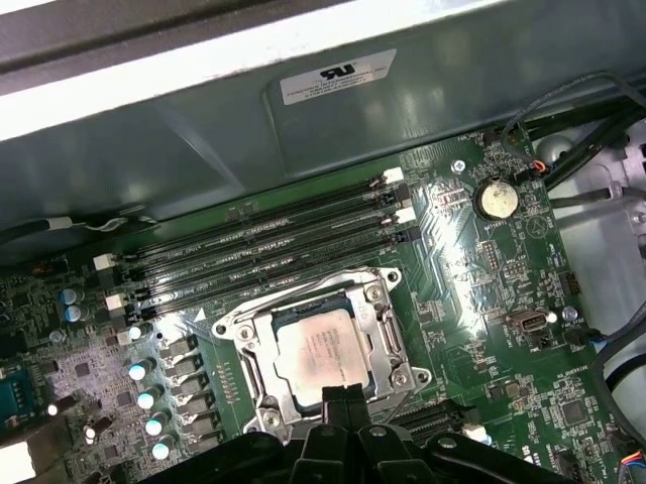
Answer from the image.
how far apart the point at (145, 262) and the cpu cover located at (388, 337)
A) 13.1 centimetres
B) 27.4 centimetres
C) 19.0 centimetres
A
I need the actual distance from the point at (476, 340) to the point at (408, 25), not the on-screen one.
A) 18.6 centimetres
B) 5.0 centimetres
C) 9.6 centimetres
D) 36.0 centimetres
A
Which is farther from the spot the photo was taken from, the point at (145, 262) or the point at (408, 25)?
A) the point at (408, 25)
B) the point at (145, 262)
B
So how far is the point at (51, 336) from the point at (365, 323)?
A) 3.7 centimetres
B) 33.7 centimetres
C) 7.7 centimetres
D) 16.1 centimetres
D
